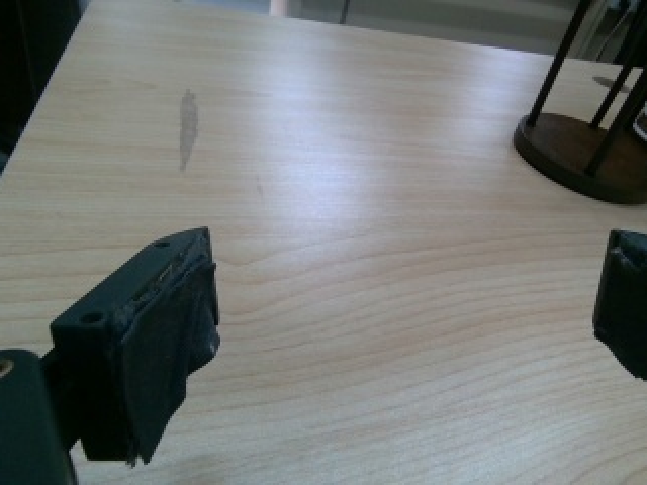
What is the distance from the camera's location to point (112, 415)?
6.9 centimetres

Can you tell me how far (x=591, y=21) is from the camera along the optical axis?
1.60m

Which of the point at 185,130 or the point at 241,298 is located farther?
the point at 185,130

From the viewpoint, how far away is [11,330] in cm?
14.2

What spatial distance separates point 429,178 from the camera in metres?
0.25

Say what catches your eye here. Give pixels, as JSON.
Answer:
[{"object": "holder", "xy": [589, 152]}]

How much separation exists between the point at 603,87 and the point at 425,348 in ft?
1.58

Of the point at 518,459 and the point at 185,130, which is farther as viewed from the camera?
the point at 185,130

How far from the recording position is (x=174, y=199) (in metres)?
0.20

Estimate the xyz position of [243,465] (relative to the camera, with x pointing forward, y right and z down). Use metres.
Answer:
(0.120, -0.021, 0.060)

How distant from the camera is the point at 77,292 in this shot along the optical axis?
0.16 m

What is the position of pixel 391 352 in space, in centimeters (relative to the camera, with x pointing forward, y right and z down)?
(15.5, 2.4, 3.9)

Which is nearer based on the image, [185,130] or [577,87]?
[185,130]

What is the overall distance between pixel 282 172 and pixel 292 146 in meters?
0.03

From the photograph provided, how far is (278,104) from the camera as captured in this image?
0.29 m

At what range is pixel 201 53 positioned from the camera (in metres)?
0.34

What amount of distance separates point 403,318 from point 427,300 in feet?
0.05

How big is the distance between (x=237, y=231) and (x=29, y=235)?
0.08 m
